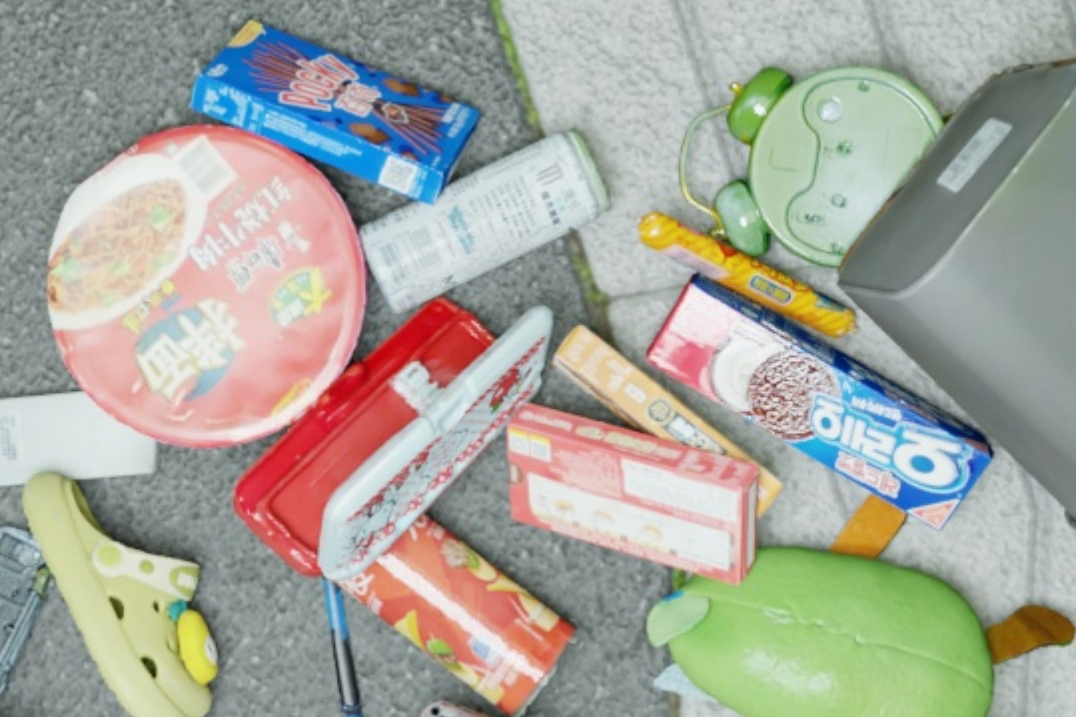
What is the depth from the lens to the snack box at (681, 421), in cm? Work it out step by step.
Edges: (562, 340), (773, 503)
True span across the view ≈ 16.0 cm
Span in pixels = √((773 − 562)² + (503 − 340)²) = 267 px
Focal length ≈ 1830 px
Distance = focal length × true span / span in pixels = 1830 × 16.0 / 267 = 109.7 cm
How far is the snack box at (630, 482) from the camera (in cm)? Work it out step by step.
Edges: (507, 458), (754, 528)
True span across the view ≈ 15.2 cm
Span in pixels = √((754 − 507)² + (528 − 458)²) = 257 px
Distance = focal length × true span / span in pixels = 1830 × 15.2 / 257 = 108.2 cm
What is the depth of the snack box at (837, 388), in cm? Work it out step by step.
Edges: (668, 313), (971, 489)
True span across the view ≈ 20.9 cm
Span in pixels = √((971 − 668)² + (489 − 313)²) = 350 px
Distance = focal length × true span / span in pixels = 1830 × 20.9 / 350 = 109.3 cm
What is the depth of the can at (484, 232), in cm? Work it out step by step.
Edges: (372, 274), (597, 165)
True span across the view ≈ 15.1 cm
Span in pixels = √((597 − 372)² + (274 − 165)²) = 250 px
Distance = focal length × true span / span in pixels = 1830 × 15.1 / 250 = 110.5 cm
